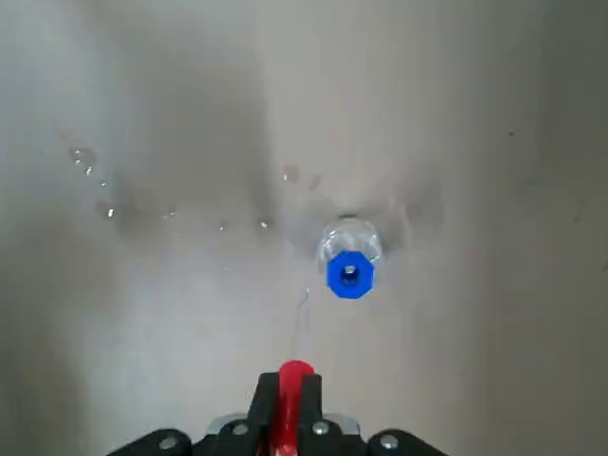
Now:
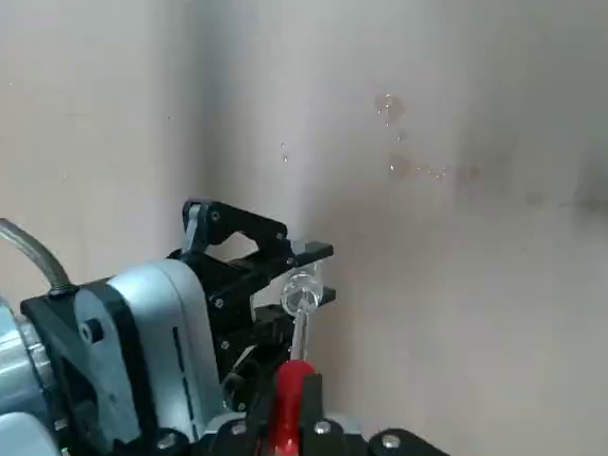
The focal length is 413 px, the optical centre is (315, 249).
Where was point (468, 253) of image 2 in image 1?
[184, 278]
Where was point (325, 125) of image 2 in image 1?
[27, 179]
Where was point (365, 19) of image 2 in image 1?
[38, 74]
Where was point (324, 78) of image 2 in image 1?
[13, 132]
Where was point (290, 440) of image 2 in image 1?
moved
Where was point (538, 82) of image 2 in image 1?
[199, 125]
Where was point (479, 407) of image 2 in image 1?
[230, 410]
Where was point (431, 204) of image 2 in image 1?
[142, 240]
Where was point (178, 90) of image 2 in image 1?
out of view
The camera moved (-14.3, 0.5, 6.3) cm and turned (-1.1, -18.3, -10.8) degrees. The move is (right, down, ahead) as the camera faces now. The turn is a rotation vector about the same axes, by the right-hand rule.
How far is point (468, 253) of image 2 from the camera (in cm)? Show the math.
Match in image 1: (184, 278)
Lens distortion: small
With the camera's turn undone = (184, 278) rotated by (1.1, 18.3, 10.8) degrees = (317, 257)
Disparity in x = 317 - 468 = -151 px
Pixels from centre = 317 - 315 = 2 px
Depth = (focal length · move right - pixels from centre · move ahead) / disparity = (413 · (-14.3) - 2 · 6.3) / (-151) = (-5905.9 - 12.6) / (-151) = -5918.5 / (-151) = 39.2 cm
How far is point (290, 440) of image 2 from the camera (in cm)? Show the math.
Match in image 1: it moved, so can't triangulate
Depth by eye ≈ 13.4 cm
